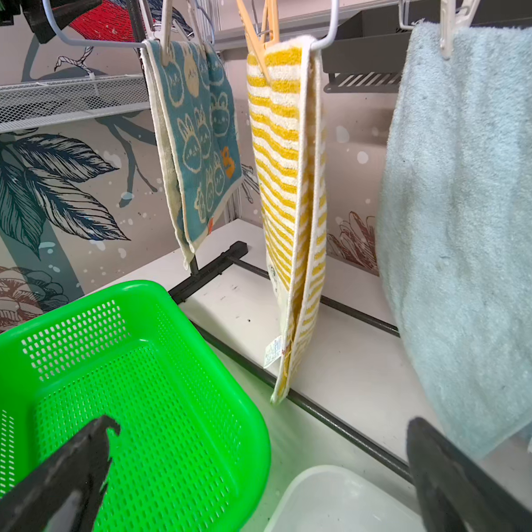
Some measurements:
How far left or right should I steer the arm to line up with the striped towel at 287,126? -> 2.1 centimeters to the right
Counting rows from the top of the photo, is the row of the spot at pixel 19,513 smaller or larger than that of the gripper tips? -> larger
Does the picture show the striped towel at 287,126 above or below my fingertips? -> above
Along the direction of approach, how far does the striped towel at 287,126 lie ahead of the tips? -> 18.2 centimeters
